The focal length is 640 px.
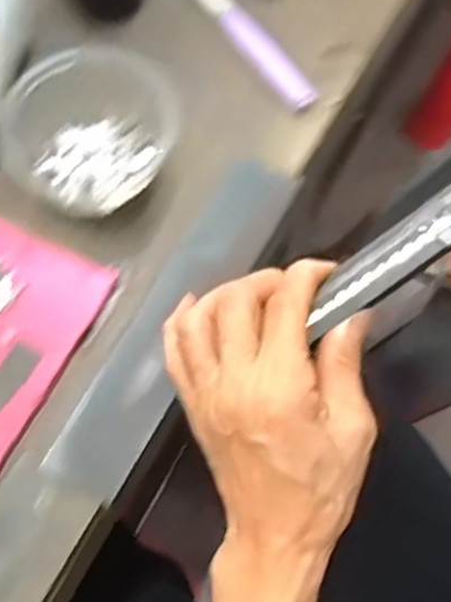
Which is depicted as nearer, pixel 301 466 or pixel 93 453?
pixel 301 466

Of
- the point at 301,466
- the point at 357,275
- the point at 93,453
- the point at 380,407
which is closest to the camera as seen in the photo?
the point at 301,466

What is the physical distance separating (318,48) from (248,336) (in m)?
0.310

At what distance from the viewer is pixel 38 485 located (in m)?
0.361

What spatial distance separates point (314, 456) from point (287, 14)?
1.210ft

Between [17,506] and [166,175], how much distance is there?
23.6cm

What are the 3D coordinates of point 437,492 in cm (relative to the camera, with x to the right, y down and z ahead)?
(18.5, 16.8, 55.4)

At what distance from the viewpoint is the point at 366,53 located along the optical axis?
1.689 ft

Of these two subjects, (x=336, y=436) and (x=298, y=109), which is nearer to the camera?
(x=336, y=436)

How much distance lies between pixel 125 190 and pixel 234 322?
0.184 metres

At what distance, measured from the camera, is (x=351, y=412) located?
0.282 meters

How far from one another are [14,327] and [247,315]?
179mm

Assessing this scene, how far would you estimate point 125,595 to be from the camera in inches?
21.79

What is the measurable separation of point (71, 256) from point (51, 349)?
0.064 m

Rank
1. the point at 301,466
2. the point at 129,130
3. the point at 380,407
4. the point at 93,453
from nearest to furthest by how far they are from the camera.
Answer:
the point at 301,466, the point at 93,453, the point at 129,130, the point at 380,407

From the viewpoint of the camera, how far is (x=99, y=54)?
42.5 cm

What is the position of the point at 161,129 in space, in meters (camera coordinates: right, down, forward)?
(-0.043, -0.109, 0.448)

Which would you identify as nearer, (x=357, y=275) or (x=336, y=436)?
(x=336, y=436)

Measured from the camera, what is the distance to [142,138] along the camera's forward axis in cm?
44.9

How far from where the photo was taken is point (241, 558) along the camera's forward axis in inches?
10.95

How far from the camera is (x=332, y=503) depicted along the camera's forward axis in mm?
270

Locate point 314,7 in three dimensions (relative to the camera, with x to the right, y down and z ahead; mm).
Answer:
(63, -208, 525)

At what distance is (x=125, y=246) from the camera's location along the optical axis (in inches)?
17.43
